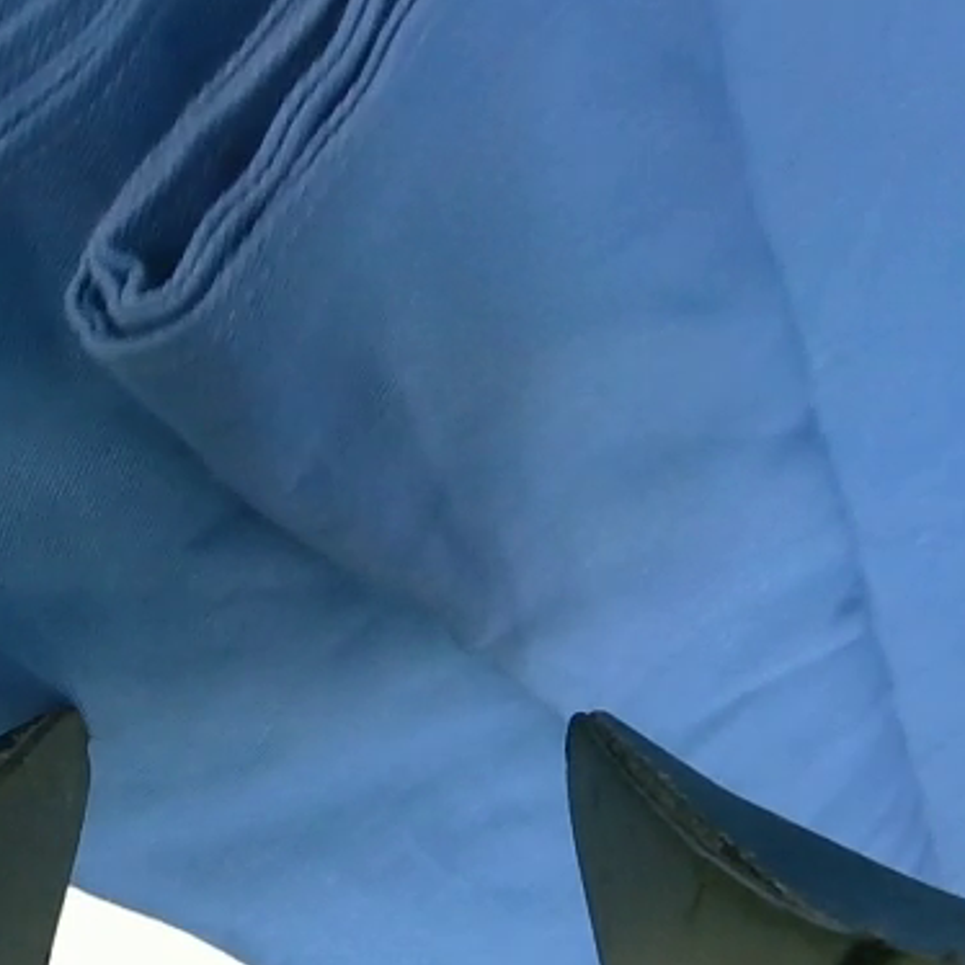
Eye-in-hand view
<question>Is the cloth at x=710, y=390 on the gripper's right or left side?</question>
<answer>right</answer>
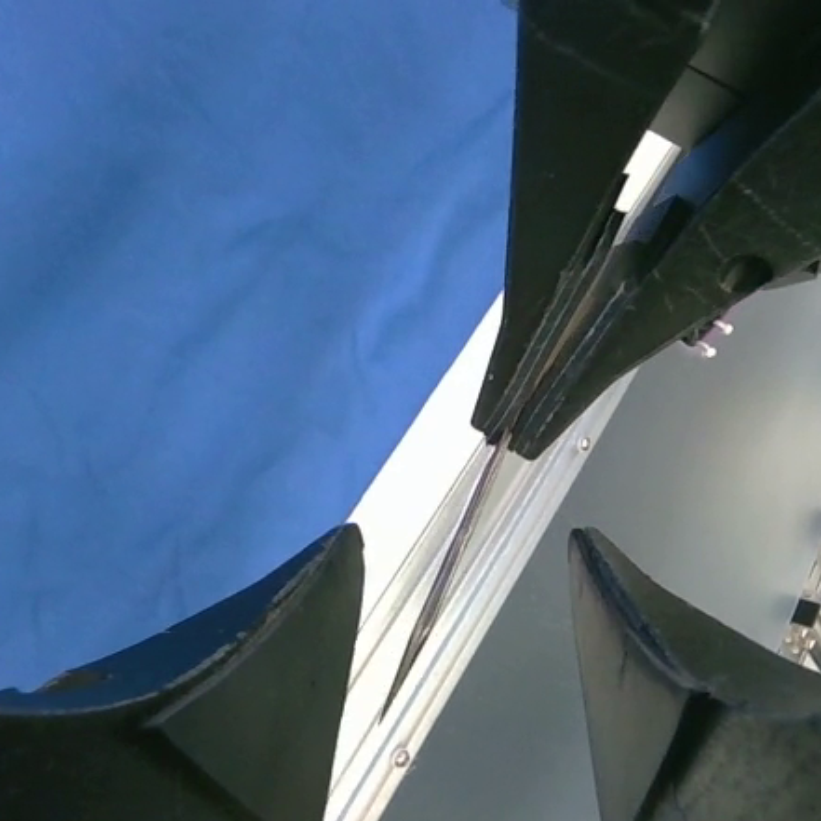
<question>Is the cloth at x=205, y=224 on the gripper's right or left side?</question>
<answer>left</answer>
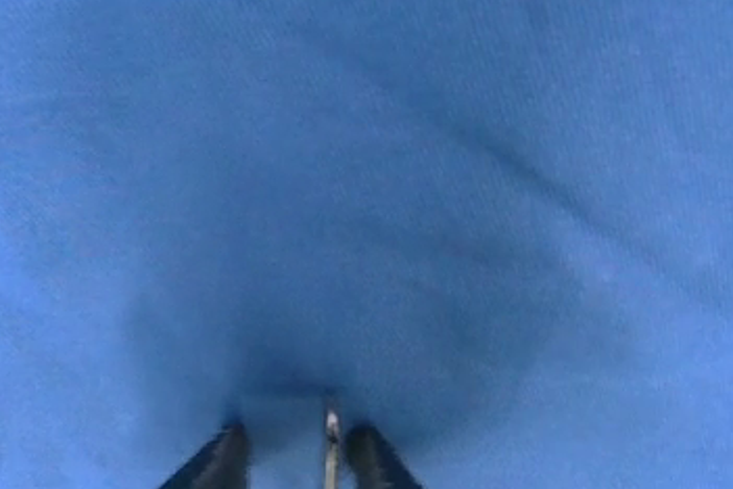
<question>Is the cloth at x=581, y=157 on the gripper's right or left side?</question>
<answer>right</answer>
